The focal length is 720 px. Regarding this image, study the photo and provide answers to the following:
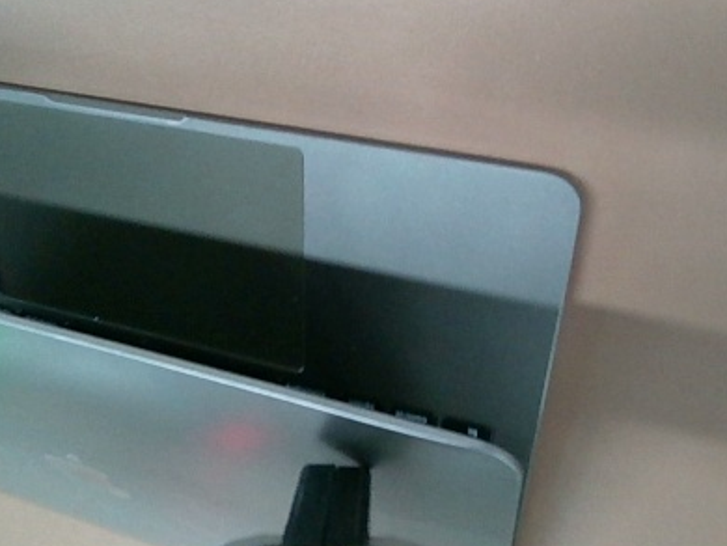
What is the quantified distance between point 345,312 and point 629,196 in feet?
0.318

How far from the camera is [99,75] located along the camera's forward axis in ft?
0.790

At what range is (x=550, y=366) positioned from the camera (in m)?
0.227

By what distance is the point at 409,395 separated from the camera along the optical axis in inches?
9.83

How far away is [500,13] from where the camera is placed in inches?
7.45

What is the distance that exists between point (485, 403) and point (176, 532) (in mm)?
131

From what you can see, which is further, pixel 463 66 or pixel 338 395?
pixel 338 395

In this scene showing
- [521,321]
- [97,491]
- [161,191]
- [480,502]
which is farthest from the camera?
[97,491]

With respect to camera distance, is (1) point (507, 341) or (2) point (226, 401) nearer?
(2) point (226, 401)

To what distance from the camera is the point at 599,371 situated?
23.0 cm

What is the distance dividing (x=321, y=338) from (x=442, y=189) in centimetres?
7.2

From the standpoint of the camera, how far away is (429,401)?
24.8 cm

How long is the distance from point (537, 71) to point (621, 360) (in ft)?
0.311

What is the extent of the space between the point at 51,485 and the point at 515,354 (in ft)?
0.630

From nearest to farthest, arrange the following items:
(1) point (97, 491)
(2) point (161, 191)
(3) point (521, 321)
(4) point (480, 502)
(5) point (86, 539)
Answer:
(4) point (480, 502) < (3) point (521, 321) < (2) point (161, 191) < (1) point (97, 491) < (5) point (86, 539)

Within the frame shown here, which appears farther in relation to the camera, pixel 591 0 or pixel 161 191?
pixel 161 191

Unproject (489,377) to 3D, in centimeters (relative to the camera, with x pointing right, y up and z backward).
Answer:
(4.1, -3.4, -23.6)

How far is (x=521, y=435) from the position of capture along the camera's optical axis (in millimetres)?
242

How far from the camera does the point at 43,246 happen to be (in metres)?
0.276

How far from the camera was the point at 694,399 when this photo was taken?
223 millimetres

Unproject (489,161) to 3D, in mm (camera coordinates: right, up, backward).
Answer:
(36, 32, -205)

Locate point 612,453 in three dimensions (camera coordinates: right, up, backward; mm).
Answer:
(84, -61, -243)
